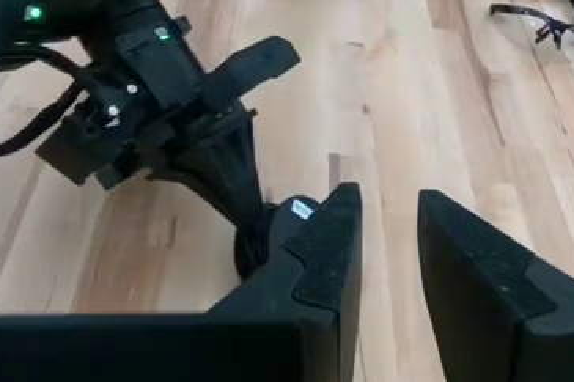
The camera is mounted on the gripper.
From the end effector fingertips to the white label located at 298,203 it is 28.5 cm.
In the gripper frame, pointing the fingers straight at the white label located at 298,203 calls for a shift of 4.6 cm left and 13.9 cm down.
